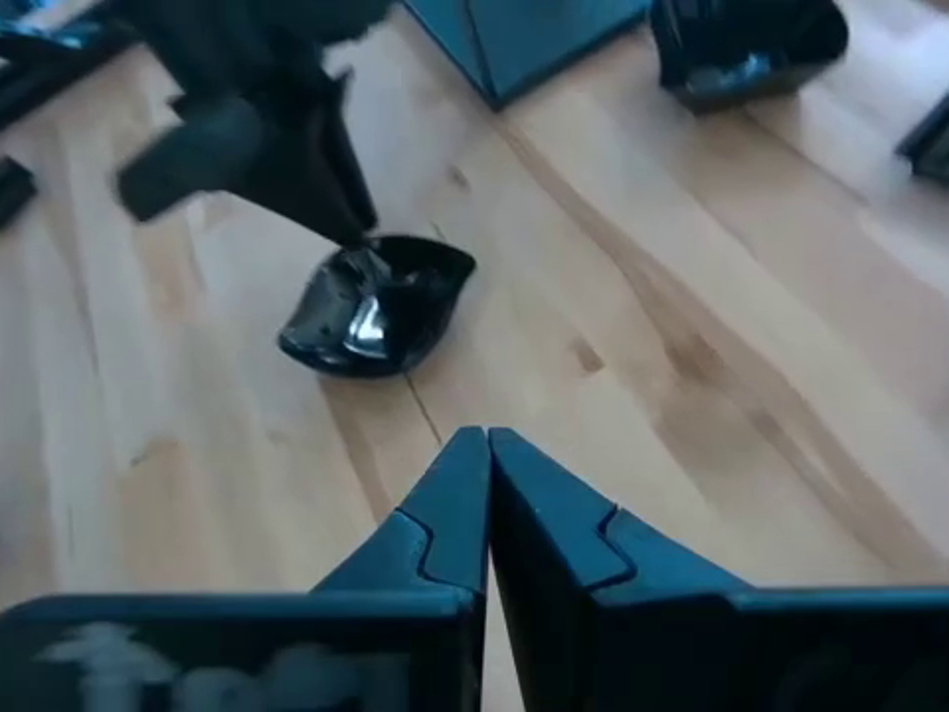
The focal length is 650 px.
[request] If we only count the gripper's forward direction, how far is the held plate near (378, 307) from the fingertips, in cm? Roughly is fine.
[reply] 20 cm
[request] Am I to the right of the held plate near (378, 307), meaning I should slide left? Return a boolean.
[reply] true
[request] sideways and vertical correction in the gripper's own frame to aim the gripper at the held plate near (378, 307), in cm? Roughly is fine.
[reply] left by 4 cm and down by 3 cm
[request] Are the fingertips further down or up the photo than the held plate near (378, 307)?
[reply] down
